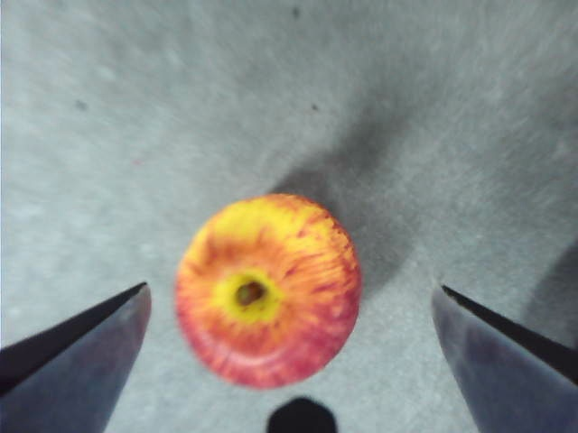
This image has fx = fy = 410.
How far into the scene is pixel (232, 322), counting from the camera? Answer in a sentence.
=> The depth is 14.4cm.
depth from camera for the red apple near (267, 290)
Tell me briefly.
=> Maybe 14.2cm.
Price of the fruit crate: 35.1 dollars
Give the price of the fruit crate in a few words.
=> 35.1 dollars
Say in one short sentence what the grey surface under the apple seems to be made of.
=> It seems to be made of concrete or a similar stone-like material.
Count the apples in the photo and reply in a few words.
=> One apple.
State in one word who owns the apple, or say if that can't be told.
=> Unknown
